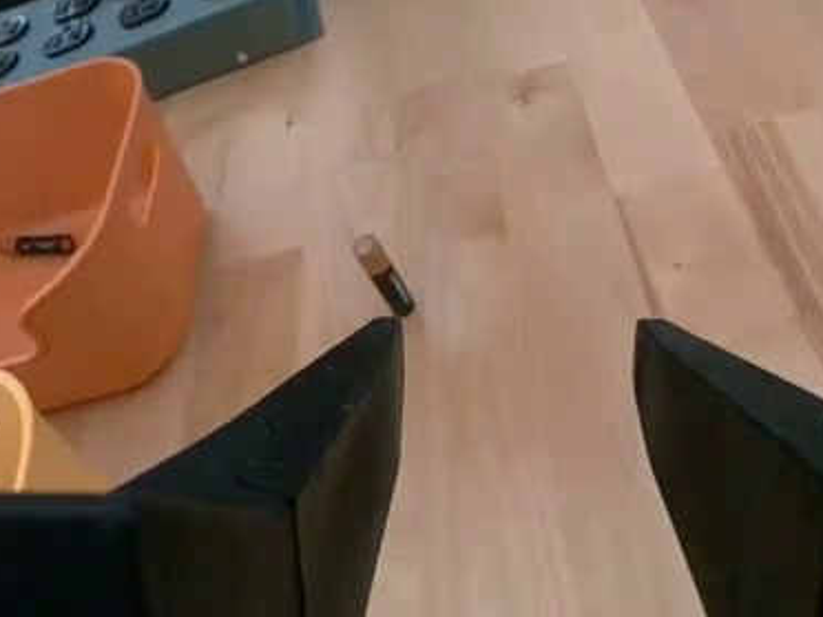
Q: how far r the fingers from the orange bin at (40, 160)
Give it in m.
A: 0.335
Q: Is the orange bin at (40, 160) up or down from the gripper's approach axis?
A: down
